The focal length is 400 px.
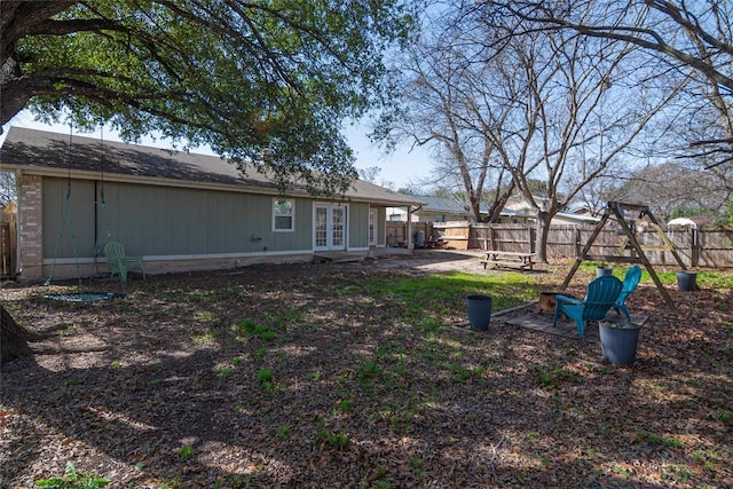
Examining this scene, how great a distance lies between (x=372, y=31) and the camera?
7.41 metres

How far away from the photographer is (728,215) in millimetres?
13656

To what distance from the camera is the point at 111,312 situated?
6.50 metres

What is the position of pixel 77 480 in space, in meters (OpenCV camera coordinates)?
(-1.71, 1.40, 2.34)

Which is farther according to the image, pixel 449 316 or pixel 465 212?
pixel 465 212

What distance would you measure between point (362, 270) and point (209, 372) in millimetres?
8423

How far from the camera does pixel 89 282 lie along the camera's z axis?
903 centimetres

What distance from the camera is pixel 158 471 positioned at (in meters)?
2.53

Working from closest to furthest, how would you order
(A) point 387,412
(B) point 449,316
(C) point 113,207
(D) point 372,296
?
(A) point 387,412, (B) point 449,316, (D) point 372,296, (C) point 113,207

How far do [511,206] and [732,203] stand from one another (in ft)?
81.5

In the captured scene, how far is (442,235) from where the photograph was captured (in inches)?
941

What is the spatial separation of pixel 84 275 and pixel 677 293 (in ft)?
44.1

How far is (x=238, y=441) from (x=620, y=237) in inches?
657

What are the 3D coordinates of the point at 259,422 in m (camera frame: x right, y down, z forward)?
(-0.85, 1.41, 3.14)

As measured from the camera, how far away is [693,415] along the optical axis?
10.8 feet

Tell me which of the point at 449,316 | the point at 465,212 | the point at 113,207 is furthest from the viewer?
the point at 465,212

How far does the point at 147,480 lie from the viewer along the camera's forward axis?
2.44 m

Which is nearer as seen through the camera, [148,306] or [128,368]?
[128,368]

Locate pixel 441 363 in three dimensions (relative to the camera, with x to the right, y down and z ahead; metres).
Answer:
(0.84, 1.33, 4.43)

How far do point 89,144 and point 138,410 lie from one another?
10.9 meters

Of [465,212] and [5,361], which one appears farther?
[465,212]

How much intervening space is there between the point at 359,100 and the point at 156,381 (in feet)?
21.4

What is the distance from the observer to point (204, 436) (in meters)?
2.93
